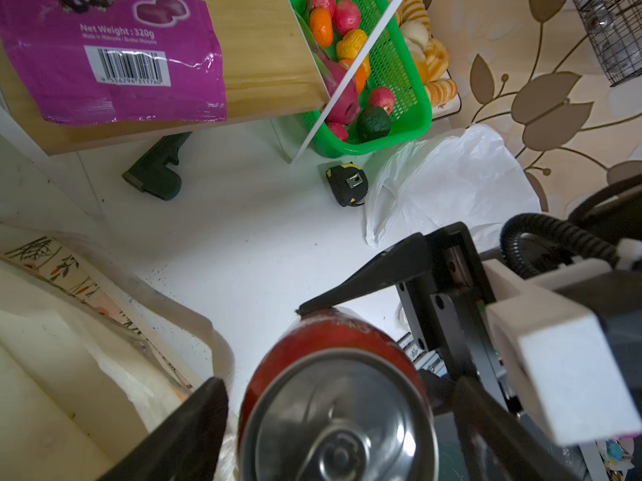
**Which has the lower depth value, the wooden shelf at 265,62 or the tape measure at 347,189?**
The wooden shelf.

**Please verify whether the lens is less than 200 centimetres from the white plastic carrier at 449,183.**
Yes.

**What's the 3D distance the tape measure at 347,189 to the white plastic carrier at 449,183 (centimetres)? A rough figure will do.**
~30 centimetres.

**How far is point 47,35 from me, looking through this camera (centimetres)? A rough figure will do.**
~19 centimetres.

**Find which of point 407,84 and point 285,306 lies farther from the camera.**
Point 407,84.

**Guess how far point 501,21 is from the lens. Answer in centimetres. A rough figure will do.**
~58 centimetres.

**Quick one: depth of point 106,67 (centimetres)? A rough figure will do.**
~21 centimetres.

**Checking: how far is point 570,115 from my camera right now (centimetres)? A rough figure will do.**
~53 centimetres.

